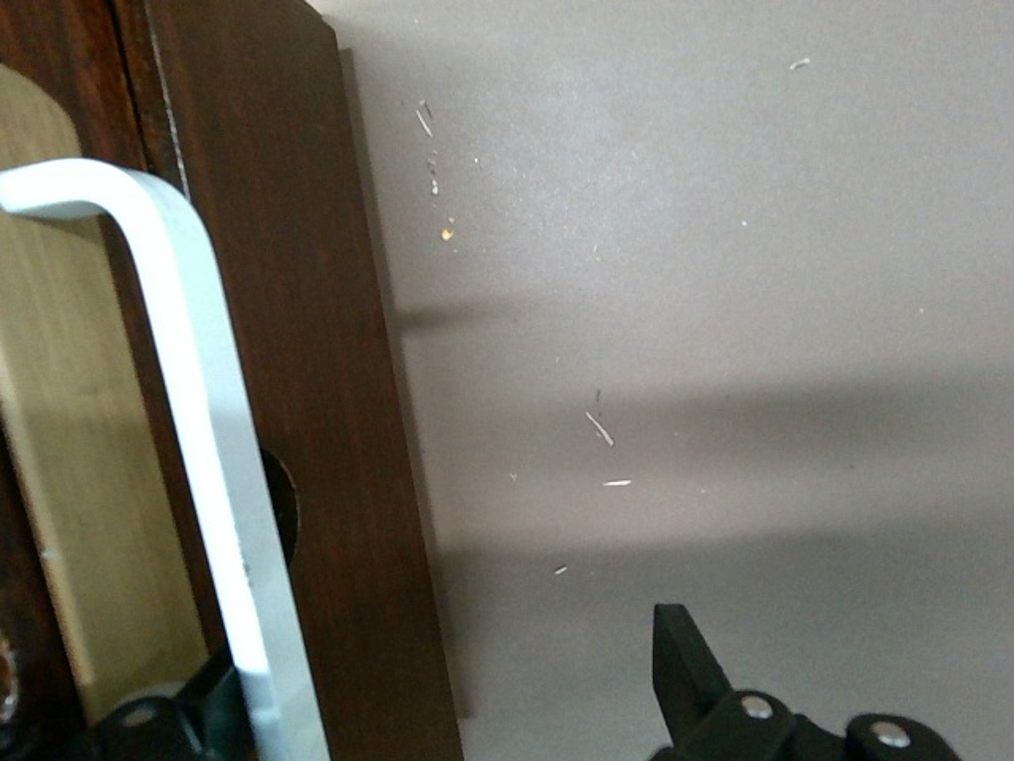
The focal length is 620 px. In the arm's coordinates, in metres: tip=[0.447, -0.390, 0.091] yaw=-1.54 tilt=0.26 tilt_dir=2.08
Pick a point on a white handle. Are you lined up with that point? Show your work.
White handle: pixel (68, 189)
Going straight down, the gripper lands at: (542, 484)
Offset right in the picture ≈ -0.053 m
Offset up in the picture ≈ 0.108 m
Picture right, in the arm's axes = (cos(yaw), sin(yaw)) = (cos(-1.54), sin(-1.54)) = (0.031, -1.000)
Picture up, in the arm's axes = (-sin(yaw), cos(yaw)) = (1.000, 0.031)
Move = offset right × picture right + offset up × picture up = -0.053 × (0.031, -1.000) + 0.108 × (1.000, 0.031) = (0.106, 0.056) m
New position = tip + move = (0.447, -0.390) + (0.106, 0.056) = (0.553, -0.334) m
Length of the move = √(0.106² + 0.056²) = 0.120 m
Lined up (within 0.02 m)? 0.120 ≥ 0.02, so no
